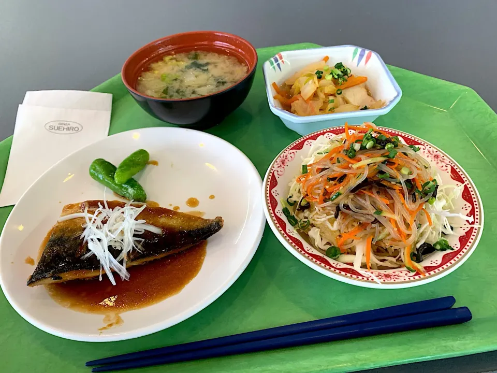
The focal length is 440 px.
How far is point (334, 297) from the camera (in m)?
0.288
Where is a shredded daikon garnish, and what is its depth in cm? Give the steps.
Position in the image: (113, 234)
Edges: (104, 193), (113, 284)
Apparent span = sqrt((113 - 104)**2 + (284 - 193)**2) = 91 px
Actual span ~ 6.7 cm
Distance = focal length * actual span / apparent span = 440 * 6.7 / 91 = 32.4 cm
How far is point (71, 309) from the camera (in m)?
0.293
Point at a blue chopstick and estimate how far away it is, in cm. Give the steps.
Position in the image: (290, 330)
Edges: (88, 363), (453, 301)
Apparent span = sqrt((453 - 88)**2 + (363 - 301)**2) = 370 px
Actual span ~ 22.7 cm
Distance = focal length * actual span / apparent span = 440 * 22.7 / 370 = 27.0 cm
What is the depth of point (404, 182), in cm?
27.6
